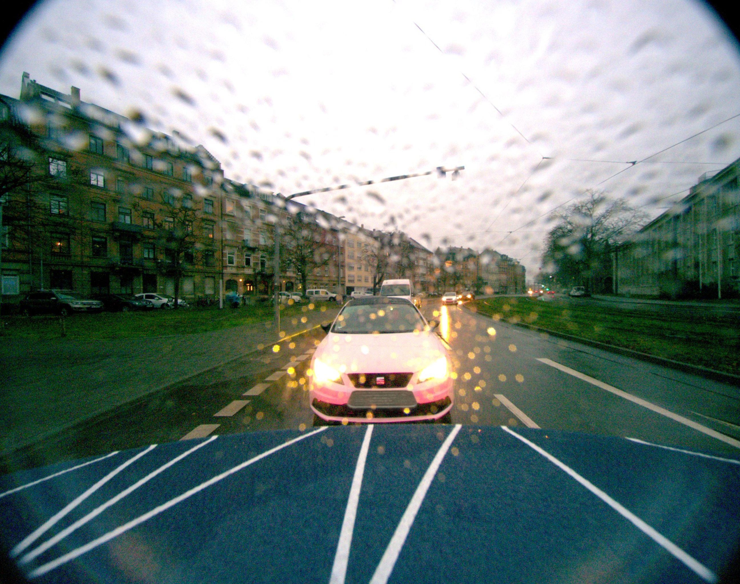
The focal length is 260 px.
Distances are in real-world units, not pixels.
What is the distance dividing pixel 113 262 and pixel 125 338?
25.9 m

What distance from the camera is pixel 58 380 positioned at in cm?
493

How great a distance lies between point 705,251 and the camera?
93.8ft

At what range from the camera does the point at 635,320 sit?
1198 cm

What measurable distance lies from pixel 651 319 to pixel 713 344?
675 cm

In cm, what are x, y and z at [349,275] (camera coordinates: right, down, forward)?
(-506, -452, 5946)

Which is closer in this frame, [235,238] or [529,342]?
[529,342]

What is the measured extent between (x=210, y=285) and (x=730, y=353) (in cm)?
4182

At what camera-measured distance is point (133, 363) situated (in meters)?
6.09

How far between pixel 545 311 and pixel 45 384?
70.0 ft

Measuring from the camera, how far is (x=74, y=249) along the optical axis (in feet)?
81.4

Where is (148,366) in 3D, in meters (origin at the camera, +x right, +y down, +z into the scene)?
(-5.06, 1.64, 5.90)

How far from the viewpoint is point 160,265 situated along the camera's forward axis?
30118mm

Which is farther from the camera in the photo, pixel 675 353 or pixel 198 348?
pixel 198 348

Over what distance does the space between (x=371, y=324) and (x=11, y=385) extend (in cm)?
658

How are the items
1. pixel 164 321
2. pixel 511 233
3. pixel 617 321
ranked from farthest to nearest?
pixel 511 233
pixel 164 321
pixel 617 321

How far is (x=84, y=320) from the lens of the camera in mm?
14247

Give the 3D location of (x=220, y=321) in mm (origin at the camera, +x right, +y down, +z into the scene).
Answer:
(-8377, 1476, 14461)

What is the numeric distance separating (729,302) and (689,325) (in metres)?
16.0

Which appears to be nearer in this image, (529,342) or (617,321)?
(529,342)

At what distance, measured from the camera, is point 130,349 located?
743 centimetres

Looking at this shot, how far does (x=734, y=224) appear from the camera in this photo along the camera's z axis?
24.4 metres

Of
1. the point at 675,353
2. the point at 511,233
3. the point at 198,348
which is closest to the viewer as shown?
the point at 675,353
